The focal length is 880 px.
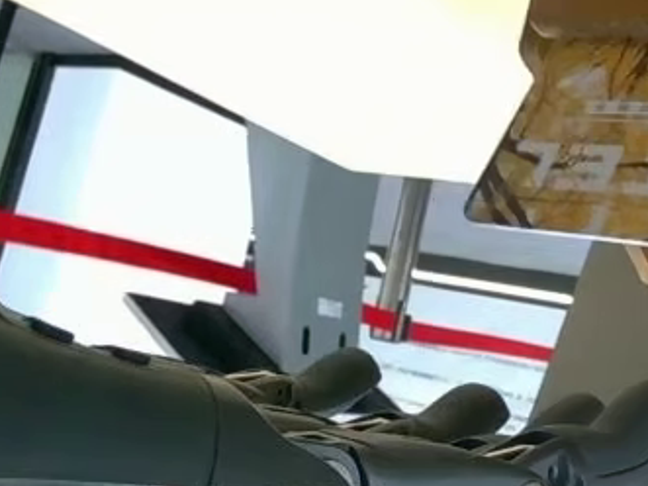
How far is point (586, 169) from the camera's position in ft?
0.381

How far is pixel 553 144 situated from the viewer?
0.123 metres

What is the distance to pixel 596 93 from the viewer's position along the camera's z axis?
12.6 cm

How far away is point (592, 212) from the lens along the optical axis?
11.0cm

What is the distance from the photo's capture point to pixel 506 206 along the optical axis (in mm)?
119
